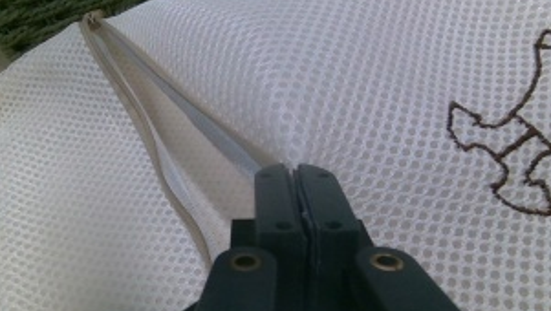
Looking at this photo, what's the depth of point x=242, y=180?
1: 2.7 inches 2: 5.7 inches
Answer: 2
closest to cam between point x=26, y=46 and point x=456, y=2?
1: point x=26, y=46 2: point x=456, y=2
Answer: 2
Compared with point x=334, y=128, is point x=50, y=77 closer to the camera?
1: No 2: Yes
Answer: 1
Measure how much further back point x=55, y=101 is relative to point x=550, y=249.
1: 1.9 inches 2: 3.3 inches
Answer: 2
